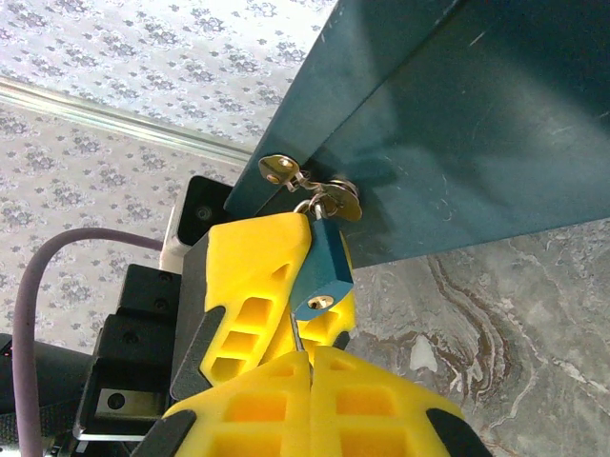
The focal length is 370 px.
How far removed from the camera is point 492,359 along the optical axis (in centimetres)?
14.8

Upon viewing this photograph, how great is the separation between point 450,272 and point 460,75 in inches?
5.15

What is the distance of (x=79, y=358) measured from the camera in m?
0.184

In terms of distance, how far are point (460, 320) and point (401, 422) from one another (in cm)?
12.2

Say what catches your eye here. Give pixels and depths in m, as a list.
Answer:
- brass hasp [310,186]: 0.121 m
- key [297,333]: 0.119 m
- padlock [319,262]: 0.110 m

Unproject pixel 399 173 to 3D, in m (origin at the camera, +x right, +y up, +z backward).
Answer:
(0.026, 0.015, -0.103)

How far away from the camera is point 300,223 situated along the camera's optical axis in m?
0.115

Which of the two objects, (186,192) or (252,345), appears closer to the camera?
(252,345)

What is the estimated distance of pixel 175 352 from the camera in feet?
0.406

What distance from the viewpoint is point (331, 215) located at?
0.130 meters

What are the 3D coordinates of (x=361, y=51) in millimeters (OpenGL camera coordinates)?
(11, 34, -72)

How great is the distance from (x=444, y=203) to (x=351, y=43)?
53 millimetres

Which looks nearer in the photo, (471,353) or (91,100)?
(471,353)

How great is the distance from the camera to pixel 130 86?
0.663m

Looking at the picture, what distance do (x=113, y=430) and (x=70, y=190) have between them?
0.687 metres

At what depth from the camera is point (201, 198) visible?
18.7 centimetres

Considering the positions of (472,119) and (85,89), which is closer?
(472,119)

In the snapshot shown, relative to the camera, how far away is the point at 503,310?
0.485 ft
